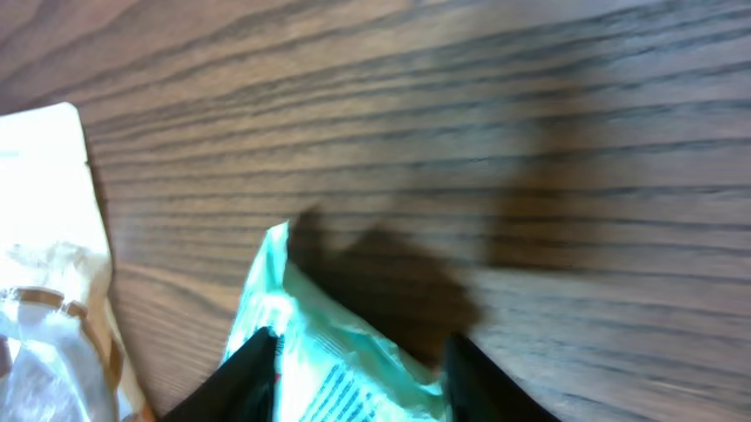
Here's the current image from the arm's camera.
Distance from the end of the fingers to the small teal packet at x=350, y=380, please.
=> 1.1 centimeters
